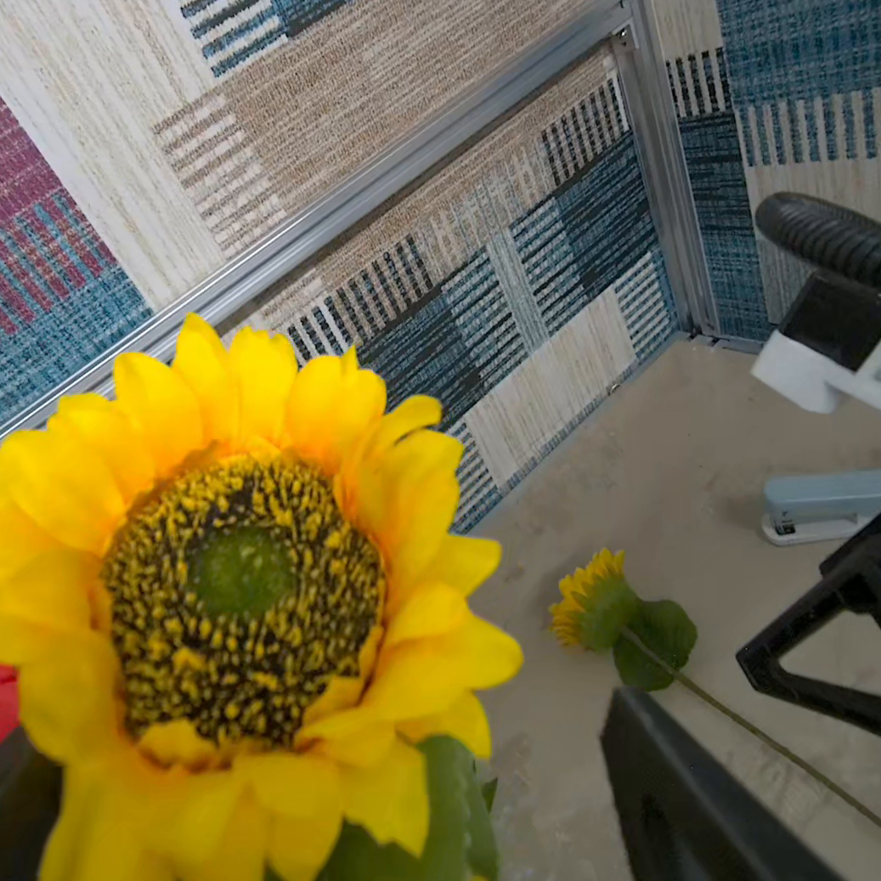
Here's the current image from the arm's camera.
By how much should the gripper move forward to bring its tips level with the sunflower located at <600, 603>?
29.2 centimeters
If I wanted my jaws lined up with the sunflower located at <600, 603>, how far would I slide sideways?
right: 19.7 centimeters
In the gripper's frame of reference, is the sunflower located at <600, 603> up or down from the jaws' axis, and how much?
down: 27.9 centimeters
